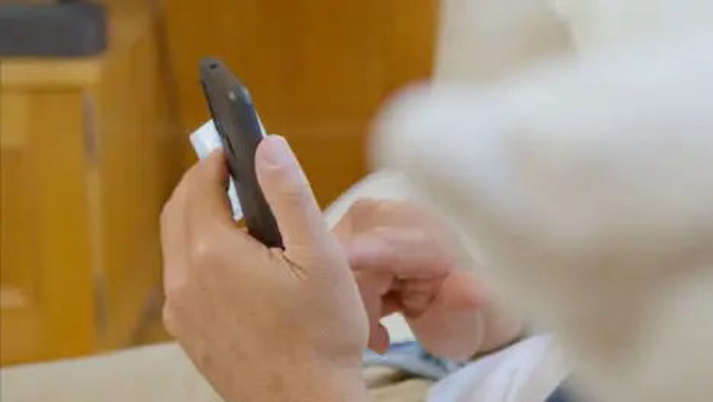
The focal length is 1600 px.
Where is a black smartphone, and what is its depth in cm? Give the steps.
Position in the image: (239, 145)
Edge pixels: (214, 58), (268, 245)
Size in pixels = √((268 − 214)² + (245 − 58)²) = 195 px
True size ≈ 10.5 cm
Distance = focal length × true size / size in pixels = 1600 × 10.5 / 195 = 86.2 cm
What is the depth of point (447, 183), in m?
0.500
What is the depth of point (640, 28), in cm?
49.8
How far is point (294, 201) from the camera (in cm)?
80.8
